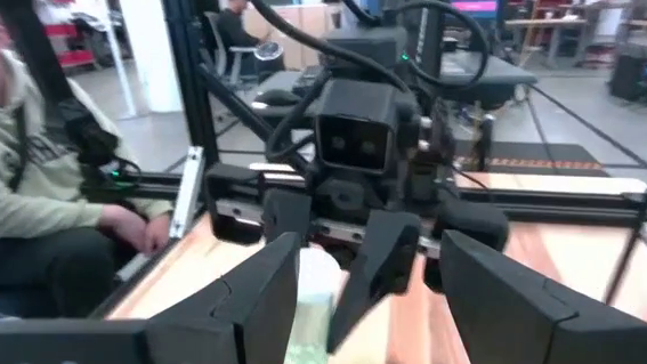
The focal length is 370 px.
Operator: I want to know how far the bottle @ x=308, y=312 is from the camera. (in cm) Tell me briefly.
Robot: I'd say 15.2 centimetres.
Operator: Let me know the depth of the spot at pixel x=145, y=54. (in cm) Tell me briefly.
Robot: I'd estimate 389.4 centimetres.
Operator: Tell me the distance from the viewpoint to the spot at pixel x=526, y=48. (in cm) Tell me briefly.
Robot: 539.5 centimetres from the camera.
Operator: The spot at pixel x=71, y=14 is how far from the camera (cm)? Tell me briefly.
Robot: It's roughly 467.4 centimetres from the lens.
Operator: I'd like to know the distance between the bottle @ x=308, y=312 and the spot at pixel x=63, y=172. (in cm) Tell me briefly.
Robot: It's about 110.9 centimetres.
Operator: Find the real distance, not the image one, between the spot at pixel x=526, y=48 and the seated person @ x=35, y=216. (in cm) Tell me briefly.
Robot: Just about 621.1 centimetres.
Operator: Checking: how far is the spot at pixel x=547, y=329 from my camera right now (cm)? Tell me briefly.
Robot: I'd say 5.8 centimetres.
